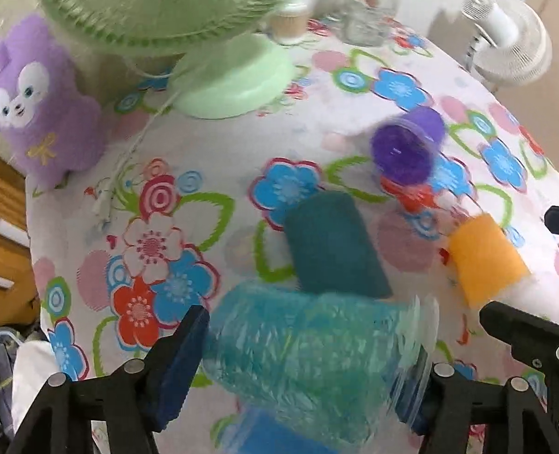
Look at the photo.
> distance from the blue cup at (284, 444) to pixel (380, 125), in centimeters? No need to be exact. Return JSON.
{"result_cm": 27}
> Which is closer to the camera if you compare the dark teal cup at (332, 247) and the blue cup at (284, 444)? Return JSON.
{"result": "blue cup"}
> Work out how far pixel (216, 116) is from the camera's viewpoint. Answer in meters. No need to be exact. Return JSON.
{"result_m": 0.32}
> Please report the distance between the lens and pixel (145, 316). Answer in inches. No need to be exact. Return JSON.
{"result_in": 9}
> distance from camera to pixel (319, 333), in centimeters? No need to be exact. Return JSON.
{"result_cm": 9}
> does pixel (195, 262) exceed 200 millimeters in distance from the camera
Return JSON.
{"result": true}
